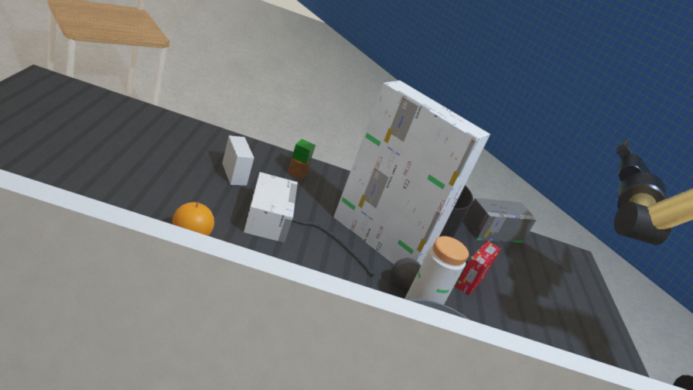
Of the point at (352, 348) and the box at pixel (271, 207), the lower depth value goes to the point at (352, 348).
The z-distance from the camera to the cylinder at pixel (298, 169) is 47.1 in.
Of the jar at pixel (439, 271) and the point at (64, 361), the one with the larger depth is the jar at pixel (439, 271).
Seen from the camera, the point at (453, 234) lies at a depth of 46.1 in.
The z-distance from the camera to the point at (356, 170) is 41.7 in.
